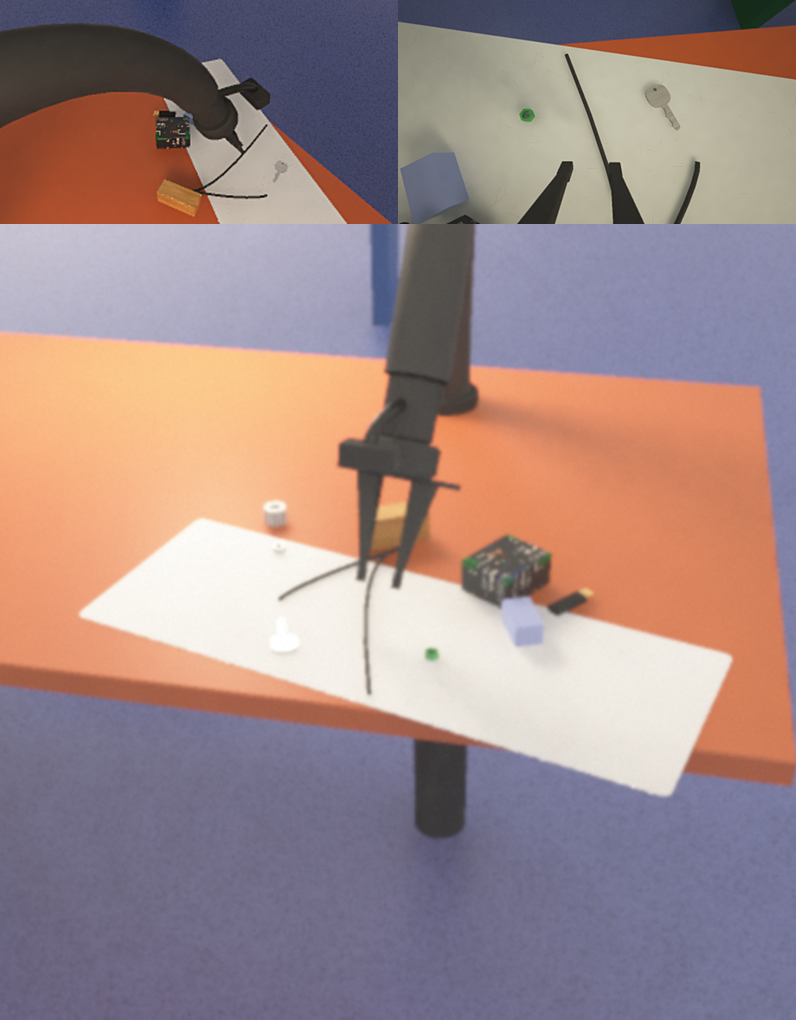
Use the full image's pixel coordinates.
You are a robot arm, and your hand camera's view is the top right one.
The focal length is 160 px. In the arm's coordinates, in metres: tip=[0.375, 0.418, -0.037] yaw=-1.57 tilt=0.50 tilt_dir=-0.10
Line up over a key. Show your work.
Key: at (661, 102)
Where the gripper would land: (591, 162)
Offset right in the image ~ 0.077 m
Offset up in the image ~ 0.065 m
Image right, in the arm's axes = (cos(yaw), sin(yaw)) = (cos(-1.57), sin(-1.57)) = (0.001, -1.000)
Image up, in the arm's axes = (-sin(yaw), cos(yaw)) = (1.000, 0.001)
Move = offset right * image right + offset up * image up = 0.077 * (0.001, -1.000) + 0.065 * (1.000, 0.001) = (0.065, -0.077) m
New position = tip + move = (0.375, 0.418) + (0.065, -0.077) = (0.440, 0.341) m
Length of the move = sqrt(0.065**2 + (-0.077)**2) = 0.101 m
Lined up to begin with (within 0.02 m)? 0.101 >= 0.02, so no
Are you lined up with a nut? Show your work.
Nut: at (524, 113)
Where the gripper would land: (591, 162)
Offset right in the image ~ -0.075 m
Offset up in the image ~ 0.050 m
Image right, in the arm's axes = (cos(yaw), sin(yaw)) = (cos(-1.57), sin(-1.57)) = (0.001, -1.000)
Image up, in the arm's axes = (-sin(yaw), cos(yaw)) = (1.000, 0.001)
Move = offset right * image right + offset up * image up = -0.075 * (0.001, -1.000) + 0.050 * (1.000, 0.001) = (0.050, 0.075) m
New position = tip + move = (0.375, 0.418) + (0.050, 0.075) = (0.425, 0.493) m
Length of the move = sqrt(0.050**2 + 0.075**2) = 0.090 m
Lined up (within 0.02 m)? 0.090 >= 0.02, so no
